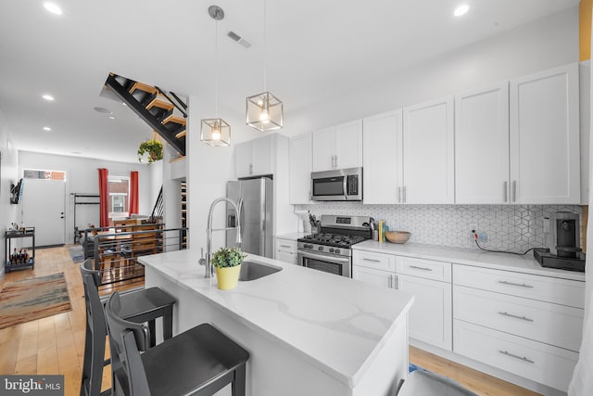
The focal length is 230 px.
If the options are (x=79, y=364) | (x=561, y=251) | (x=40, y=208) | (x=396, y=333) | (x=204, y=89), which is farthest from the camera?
(x=40, y=208)

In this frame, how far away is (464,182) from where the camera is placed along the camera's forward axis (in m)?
2.18

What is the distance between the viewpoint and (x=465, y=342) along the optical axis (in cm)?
194

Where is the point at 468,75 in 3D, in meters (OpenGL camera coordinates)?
(1.78, 1.26, -2.43)

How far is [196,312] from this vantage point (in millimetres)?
1480

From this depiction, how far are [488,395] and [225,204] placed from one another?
3.58 m

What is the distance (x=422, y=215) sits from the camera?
8.84 ft

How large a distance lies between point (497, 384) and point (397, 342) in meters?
1.47

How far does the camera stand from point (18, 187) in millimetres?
5656

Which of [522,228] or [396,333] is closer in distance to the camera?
[396,333]

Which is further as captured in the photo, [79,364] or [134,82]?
[134,82]

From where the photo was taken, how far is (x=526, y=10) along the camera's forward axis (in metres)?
1.97

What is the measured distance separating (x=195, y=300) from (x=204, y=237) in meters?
2.16

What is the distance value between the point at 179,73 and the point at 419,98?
2.91 m

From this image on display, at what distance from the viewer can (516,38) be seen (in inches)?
85.7

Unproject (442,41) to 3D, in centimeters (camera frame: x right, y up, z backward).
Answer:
(145, 155, -233)

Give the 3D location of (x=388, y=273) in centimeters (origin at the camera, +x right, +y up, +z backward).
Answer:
(92, -75, -234)

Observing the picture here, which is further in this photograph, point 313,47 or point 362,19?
point 313,47

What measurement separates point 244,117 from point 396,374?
4.05 meters

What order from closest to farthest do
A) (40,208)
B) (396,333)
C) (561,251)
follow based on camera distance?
(396,333), (561,251), (40,208)

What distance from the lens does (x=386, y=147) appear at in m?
2.67

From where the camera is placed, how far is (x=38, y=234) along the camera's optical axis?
7.07 m

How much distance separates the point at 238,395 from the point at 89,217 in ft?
32.4
